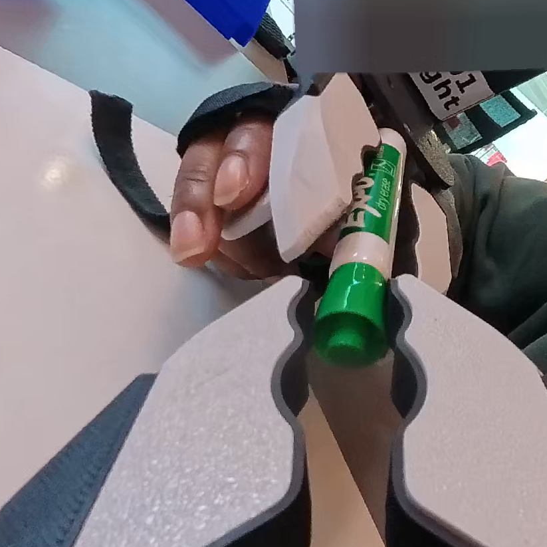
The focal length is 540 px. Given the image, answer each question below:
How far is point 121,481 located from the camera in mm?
76

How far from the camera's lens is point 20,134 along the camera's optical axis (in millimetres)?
254

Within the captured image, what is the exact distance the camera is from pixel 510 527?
0.062m

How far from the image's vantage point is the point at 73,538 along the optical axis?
2.69 inches

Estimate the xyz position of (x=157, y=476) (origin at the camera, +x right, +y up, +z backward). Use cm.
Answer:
(-1.5, -2.9, -7.6)

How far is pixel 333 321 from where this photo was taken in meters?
0.121

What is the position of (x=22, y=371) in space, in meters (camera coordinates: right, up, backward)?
(-0.074, -0.031, -0.174)

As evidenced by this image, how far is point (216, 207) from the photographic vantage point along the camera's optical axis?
191mm

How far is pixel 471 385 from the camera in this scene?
0.086 m

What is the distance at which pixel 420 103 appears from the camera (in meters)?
0.250

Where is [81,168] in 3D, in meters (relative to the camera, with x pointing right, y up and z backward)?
(-0.085, 0.046, -0.269)

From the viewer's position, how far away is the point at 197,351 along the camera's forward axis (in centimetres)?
10.2
